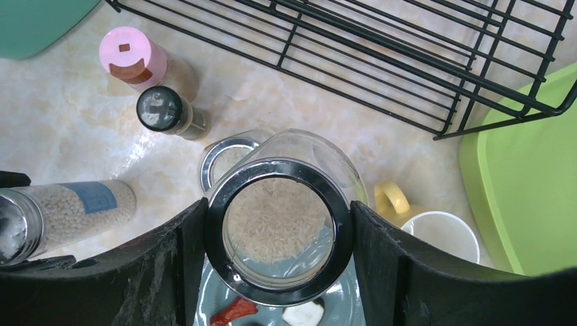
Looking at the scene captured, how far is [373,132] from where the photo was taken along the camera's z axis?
1.186 ft

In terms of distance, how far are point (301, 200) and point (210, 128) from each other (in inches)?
10.24

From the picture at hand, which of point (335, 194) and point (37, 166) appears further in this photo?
point (37, 166)

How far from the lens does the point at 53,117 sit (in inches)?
14.21

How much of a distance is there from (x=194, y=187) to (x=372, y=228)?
29.5 centimetres

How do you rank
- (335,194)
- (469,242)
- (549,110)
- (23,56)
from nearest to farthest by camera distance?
(335,194) → (549,110) → (469,242) → (23,56)

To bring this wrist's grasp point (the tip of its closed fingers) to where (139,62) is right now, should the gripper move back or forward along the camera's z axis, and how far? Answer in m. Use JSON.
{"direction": "forward", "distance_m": 0.105}

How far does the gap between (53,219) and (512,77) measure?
0.506 meters

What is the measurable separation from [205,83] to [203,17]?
0.270 ft

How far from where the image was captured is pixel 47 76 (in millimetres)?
361

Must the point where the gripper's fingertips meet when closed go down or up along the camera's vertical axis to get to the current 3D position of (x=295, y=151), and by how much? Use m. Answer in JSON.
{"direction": "up", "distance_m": 0.027}

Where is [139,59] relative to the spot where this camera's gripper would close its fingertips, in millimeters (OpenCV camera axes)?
(-126, -113, 105)

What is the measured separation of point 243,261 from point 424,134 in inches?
12.13

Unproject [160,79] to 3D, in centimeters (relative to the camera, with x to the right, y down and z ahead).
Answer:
(-12.3, -8.2, 28.1)

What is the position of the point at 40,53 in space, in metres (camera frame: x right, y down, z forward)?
(-0.308, -0.138, 0.360)

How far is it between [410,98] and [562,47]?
201mm

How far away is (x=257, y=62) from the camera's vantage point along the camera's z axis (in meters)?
0.362

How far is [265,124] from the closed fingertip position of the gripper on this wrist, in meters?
0.225

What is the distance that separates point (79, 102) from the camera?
36.1cm

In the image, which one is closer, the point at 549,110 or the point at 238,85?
the point at 549,110

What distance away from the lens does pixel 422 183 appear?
0.361 m

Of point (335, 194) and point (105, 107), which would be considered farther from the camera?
point (105, 107)

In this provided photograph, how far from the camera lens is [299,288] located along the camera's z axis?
12.6 cm

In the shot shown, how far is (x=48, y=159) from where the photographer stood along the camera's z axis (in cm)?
36.1

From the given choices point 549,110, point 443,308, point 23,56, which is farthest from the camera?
point 23,56

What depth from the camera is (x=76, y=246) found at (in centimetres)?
36.0

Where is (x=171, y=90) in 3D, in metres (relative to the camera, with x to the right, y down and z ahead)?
(-0.104, -0.066, 0.260)
